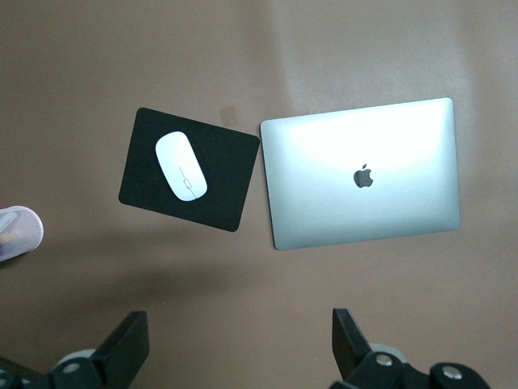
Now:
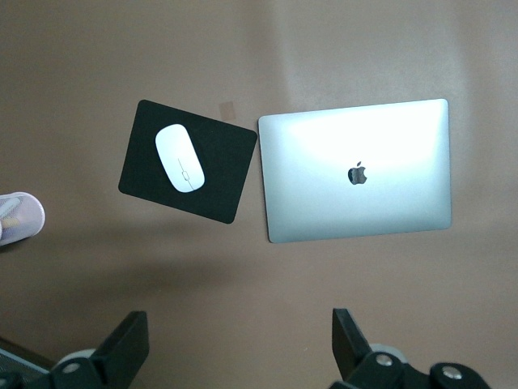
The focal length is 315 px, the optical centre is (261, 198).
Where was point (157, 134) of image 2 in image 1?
[157, 143]
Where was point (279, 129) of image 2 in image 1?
[282, 133]
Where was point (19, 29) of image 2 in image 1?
[13, 39]
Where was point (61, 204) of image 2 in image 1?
[59, 217]
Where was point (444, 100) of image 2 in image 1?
[449, 99]
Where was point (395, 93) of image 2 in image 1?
[399, 93]
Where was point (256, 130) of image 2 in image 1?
[258, 136]
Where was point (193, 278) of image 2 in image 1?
[198, 288]
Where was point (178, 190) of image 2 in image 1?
[180, 198]
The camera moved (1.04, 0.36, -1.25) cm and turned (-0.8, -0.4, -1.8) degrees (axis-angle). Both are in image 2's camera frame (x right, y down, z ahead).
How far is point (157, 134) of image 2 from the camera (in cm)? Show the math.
Match in image 1: (157, 143)
Lens distortion: small
Without the rotation = (157, 143) rotated by (0.8, 0.4, 1.8) degrees = (161, 135)
Parallax in x = 161 - 157 = 4 px, too small to triangulate
Depth by eye: about 50.8 cm
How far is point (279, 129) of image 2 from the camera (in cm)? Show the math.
Match in image 1: (282, 133)
Lens distortion: small
Without the rotation = (282, 133) rotated by (0.8, 0.4, 1.8) degrees = (286, 129)
Parallax in x = 286 - 279 = 7 px, too small to triangulate
Depth by eye: about 50.8 cm
